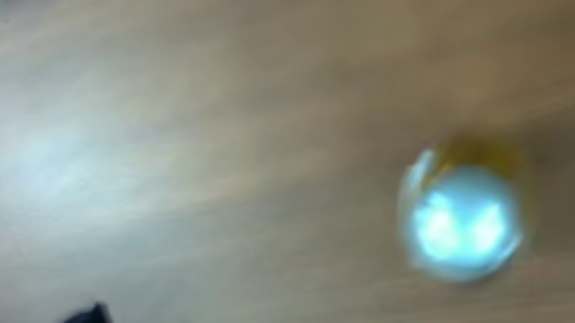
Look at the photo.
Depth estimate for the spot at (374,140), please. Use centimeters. ~37 cm
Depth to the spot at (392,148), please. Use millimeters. ~363 mm
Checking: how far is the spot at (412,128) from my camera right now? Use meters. ~0.36 m
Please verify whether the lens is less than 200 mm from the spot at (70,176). No
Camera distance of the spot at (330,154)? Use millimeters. ~375 mm
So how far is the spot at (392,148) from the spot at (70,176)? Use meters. ~0.21 m
